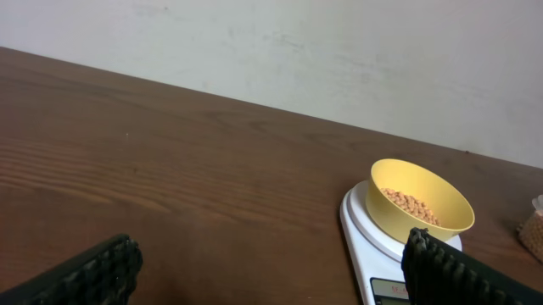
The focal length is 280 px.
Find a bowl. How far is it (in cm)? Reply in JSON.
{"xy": [399, 174], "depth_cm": 37.0}
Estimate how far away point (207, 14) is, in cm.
51.6
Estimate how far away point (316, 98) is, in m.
0.618
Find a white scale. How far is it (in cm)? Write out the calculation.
Location: (376, 250)
Opposite edges: (349, 252), (395, 240)
Size in the image = √((395 - 349)² + (252 - 240)²) = 48 px
True size ≈ 5.2 cm
Distance from the camera = focal length × true size / size in the image = 280 × 5.2 / 48 = 30.3 cm
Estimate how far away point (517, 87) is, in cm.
63.0
